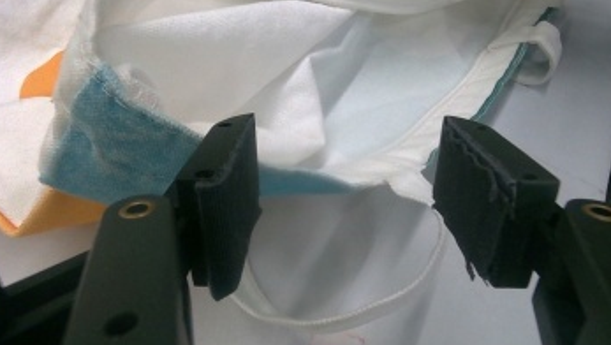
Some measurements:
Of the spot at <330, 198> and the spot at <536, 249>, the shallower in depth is the spot at <536, 249>.
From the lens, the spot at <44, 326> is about 6.8 cm away.
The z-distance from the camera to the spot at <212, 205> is 7.8 cm.
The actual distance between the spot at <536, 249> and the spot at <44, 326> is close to 9.8 cm.
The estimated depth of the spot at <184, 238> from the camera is 7.9 cm.
